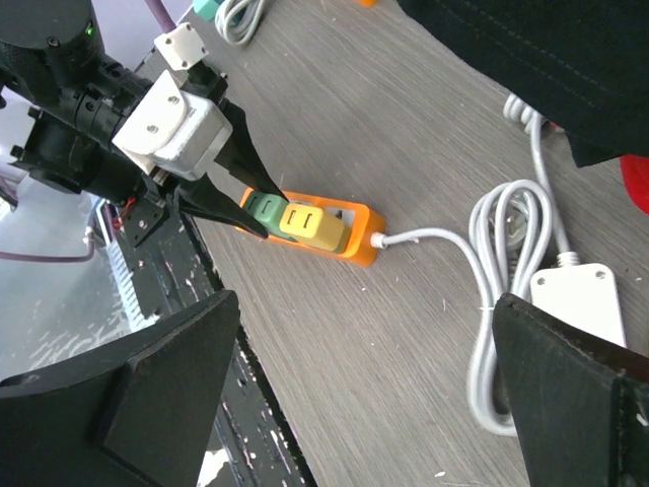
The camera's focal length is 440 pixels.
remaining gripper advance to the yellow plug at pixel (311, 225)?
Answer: Roughly 0.152 m
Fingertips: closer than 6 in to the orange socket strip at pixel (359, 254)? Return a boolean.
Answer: False
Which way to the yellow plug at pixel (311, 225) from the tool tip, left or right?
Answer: Left
